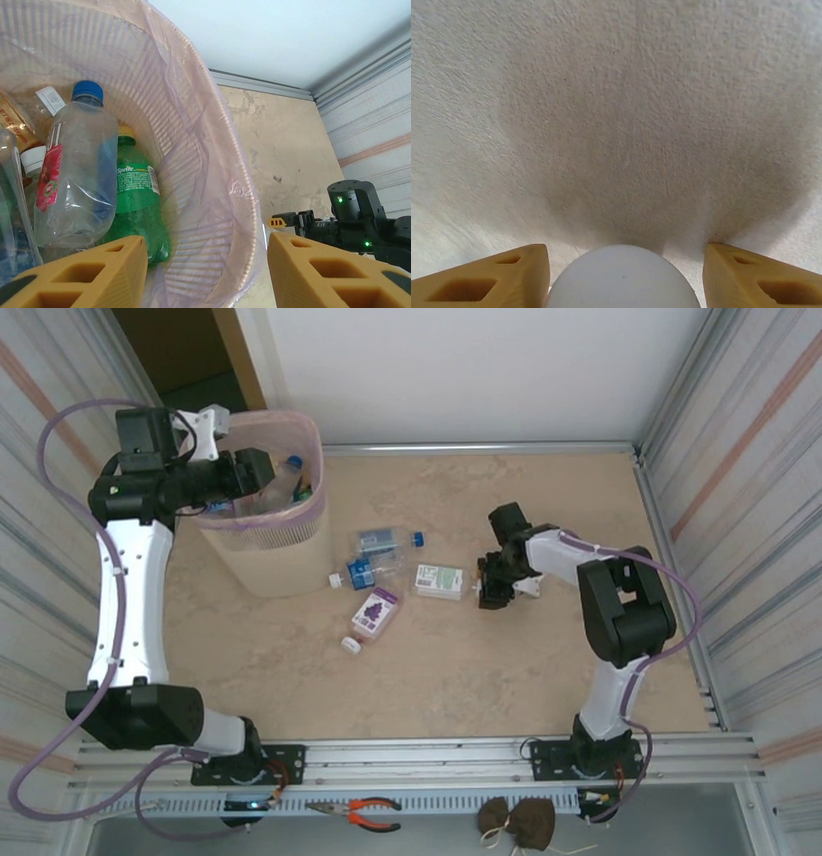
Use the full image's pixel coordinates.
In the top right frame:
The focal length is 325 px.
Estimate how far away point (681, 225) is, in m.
0.083
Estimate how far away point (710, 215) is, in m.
0.078
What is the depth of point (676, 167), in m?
0.068
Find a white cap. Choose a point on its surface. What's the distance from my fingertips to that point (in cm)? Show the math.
Where the fingertips would meet: at (627, 258), depth ≈ 9.4 cm
White cap: at (621, 296), depth ≈ 6.9 cm
Ahead = object depth - fingertip depth = 6.9 - 9.4 = -2.5 cm
Right of the fingertips ≈ -0.2 cm
Down from the fingertips ≈ -0.1 cm
Distance = sqrt(ahead^2 + right^2 + down^2) = sqrt((-2.5)^2 + (-0.2)^2 + (-0.1)^2) = 2.5 cm
